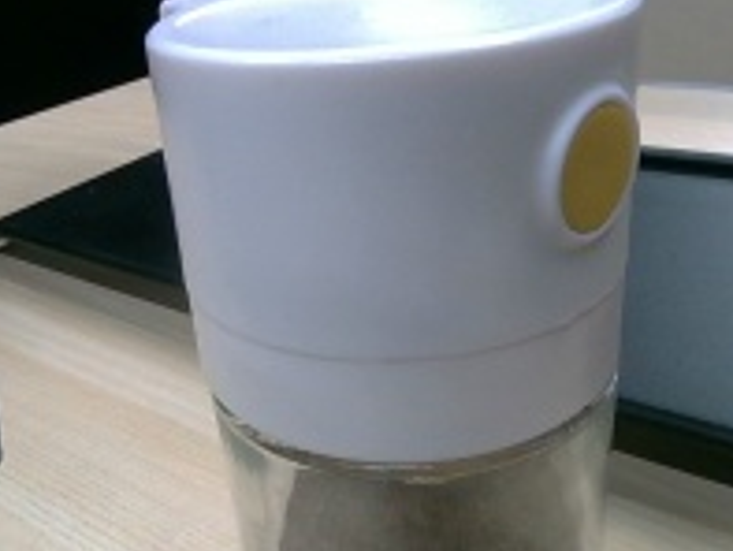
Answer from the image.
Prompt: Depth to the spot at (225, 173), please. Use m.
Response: 0.092 m.

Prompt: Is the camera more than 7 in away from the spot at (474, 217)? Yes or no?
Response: No.

